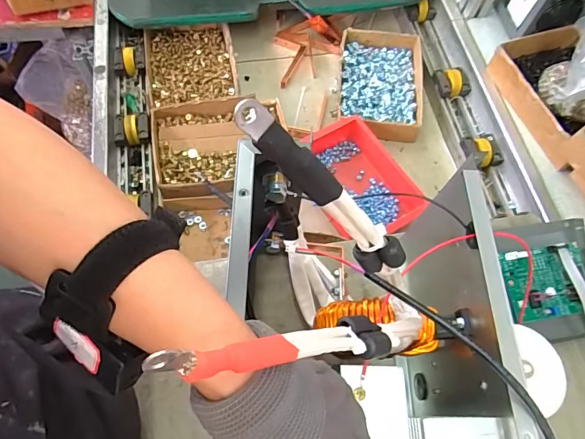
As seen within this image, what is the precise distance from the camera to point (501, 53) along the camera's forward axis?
2.181 ft

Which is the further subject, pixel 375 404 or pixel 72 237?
pixel 375 404

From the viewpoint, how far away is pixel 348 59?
30.90 inches

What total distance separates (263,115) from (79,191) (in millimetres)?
105

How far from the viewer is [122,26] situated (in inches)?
30.04

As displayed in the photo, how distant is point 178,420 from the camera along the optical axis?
18.77 inches

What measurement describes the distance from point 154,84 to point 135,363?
1.978ft

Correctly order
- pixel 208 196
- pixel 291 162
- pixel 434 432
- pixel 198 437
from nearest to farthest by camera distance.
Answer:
pixel 291 162 → pixel 434 432 → pixel 198 437 → pixel 208 196

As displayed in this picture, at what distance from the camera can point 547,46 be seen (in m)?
0.711

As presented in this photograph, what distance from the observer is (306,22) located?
2.777ft

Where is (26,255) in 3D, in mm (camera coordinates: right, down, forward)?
(-128, 17, 203)

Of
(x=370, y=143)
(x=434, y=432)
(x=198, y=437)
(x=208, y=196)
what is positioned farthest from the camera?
(x=370, y=143)

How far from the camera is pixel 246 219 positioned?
0.330m

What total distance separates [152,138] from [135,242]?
0.515 meters

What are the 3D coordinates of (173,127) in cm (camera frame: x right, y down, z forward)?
(-19.5, -15.1, 69.1)

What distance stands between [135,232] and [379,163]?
1.866 feet

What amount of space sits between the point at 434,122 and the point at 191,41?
0.478m

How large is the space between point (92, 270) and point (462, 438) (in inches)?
10.94

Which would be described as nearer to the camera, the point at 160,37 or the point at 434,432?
the point at 434,432

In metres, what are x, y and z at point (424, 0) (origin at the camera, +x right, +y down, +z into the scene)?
(0.253, -0.421, 0.814)

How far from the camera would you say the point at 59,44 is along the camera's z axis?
872 millimetres

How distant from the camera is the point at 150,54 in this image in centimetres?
76.5

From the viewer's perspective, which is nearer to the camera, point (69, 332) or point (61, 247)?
point (61, 247)
